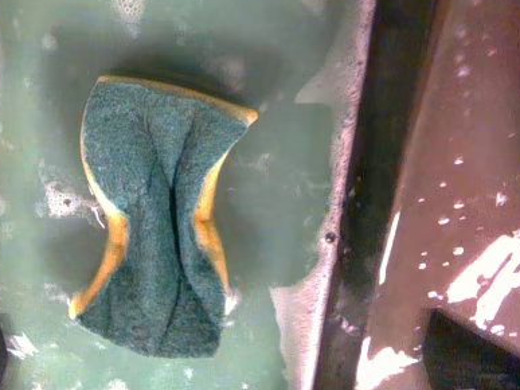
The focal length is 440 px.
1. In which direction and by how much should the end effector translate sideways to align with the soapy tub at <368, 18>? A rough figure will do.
Around 7 centimeters to the right.
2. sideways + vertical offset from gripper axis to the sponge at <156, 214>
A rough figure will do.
Shift 2 centimeters to the left and 2 centimeters down.
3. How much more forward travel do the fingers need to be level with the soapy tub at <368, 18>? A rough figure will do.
The soapy tub at <368, 18> is 14 centimeters ahead.
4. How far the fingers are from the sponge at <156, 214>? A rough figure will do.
approx 9 centimeters
